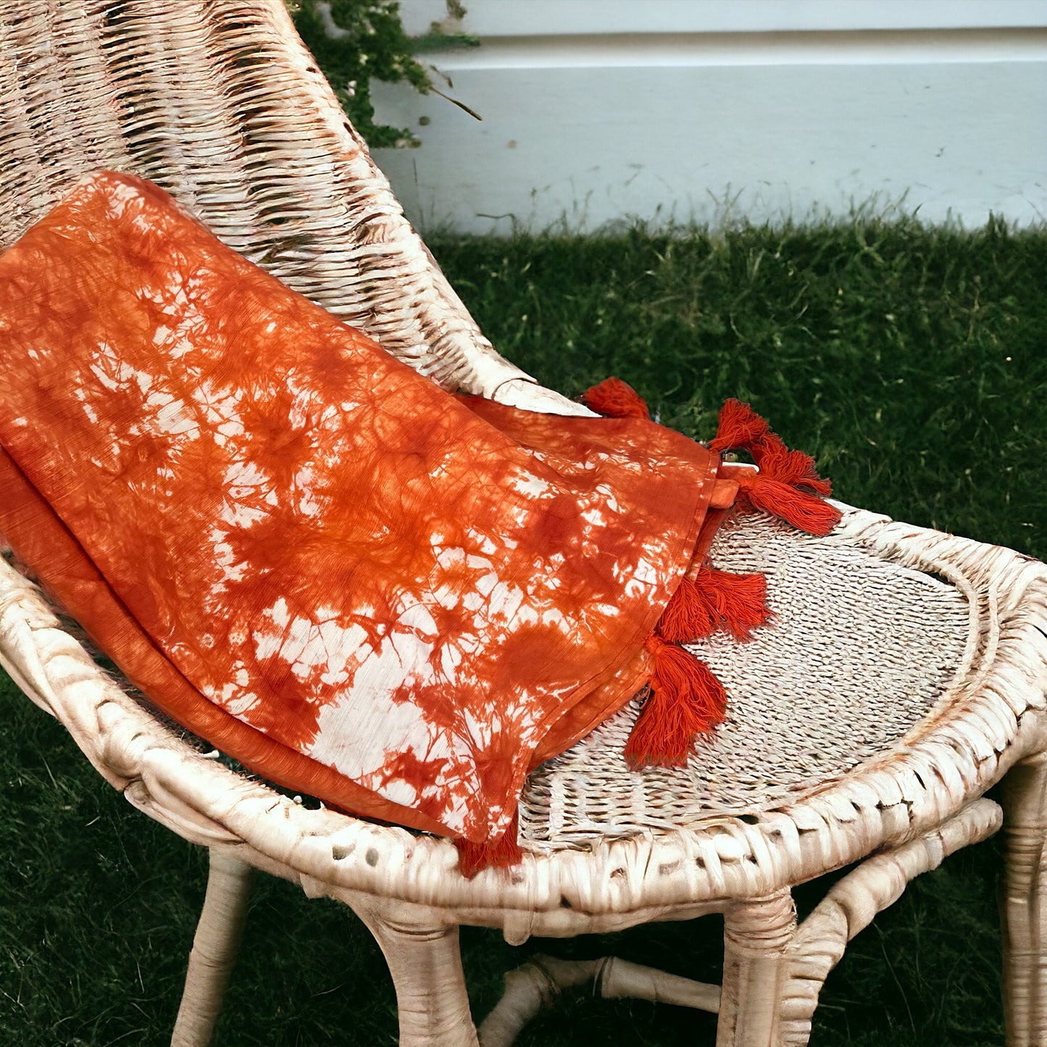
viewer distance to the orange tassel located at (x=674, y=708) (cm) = 118
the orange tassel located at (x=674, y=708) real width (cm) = 5
